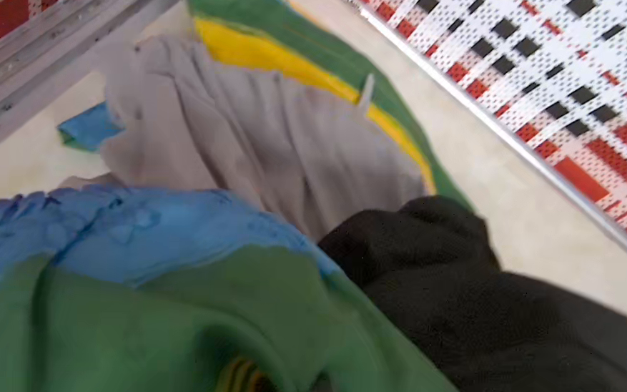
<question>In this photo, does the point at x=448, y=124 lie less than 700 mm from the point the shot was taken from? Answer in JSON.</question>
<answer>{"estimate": true}</answer>
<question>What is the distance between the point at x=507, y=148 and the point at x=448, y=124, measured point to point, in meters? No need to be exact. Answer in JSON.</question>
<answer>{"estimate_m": 0.08}</answer>
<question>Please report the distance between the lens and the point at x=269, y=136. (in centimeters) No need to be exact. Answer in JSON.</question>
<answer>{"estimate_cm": 34}</answer>
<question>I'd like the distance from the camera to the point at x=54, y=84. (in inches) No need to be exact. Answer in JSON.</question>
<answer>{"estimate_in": 13}</answer>
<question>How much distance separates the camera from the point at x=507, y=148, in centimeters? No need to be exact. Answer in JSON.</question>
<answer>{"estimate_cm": 54}</answer>
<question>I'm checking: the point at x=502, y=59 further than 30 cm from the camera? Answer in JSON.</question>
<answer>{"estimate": true}</answer>
